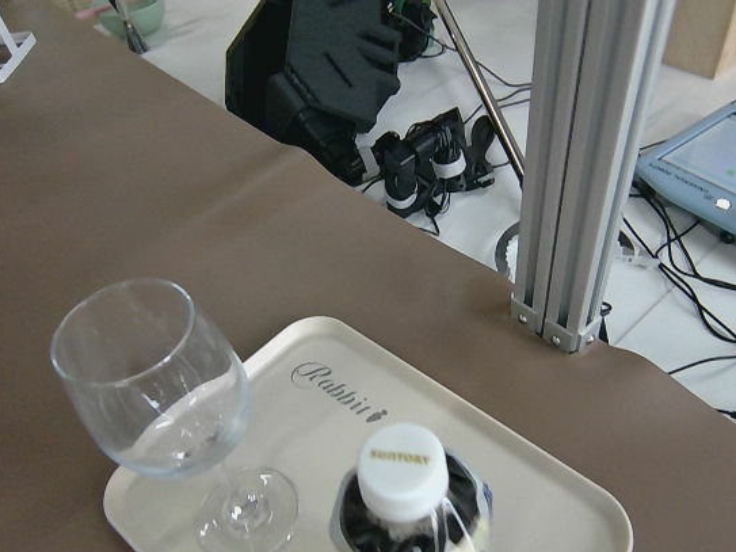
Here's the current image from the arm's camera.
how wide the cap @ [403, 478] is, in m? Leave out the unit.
0.036
